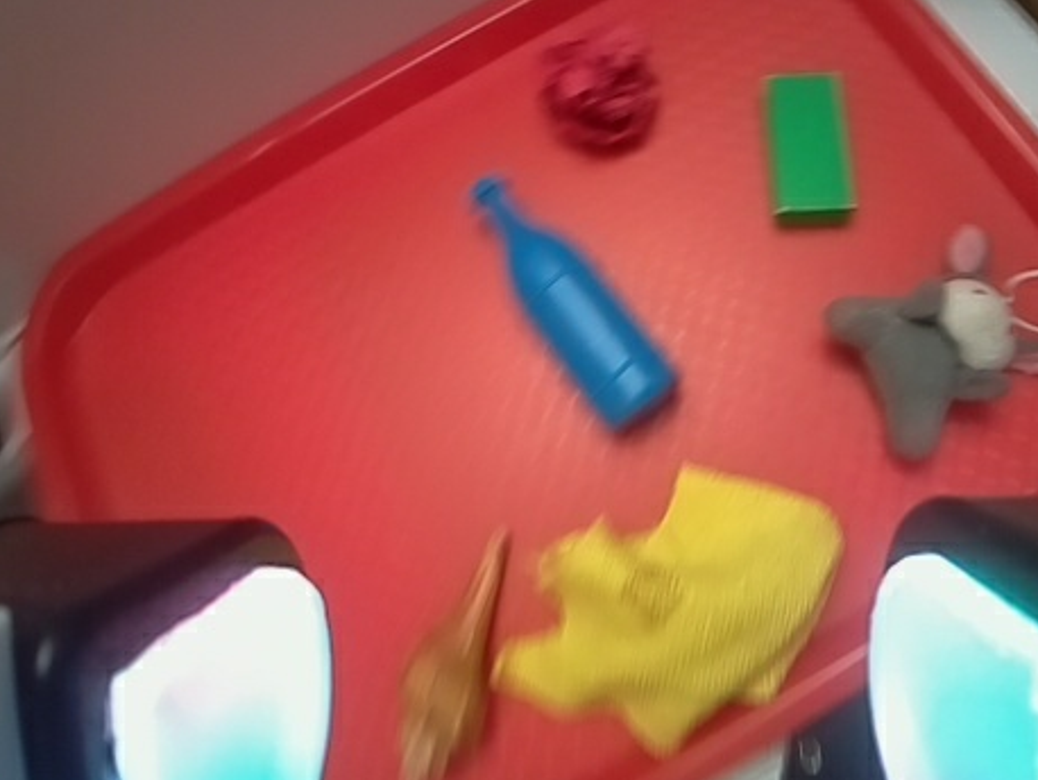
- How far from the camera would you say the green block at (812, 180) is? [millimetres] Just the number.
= 290
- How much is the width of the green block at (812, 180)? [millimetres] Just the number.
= 31
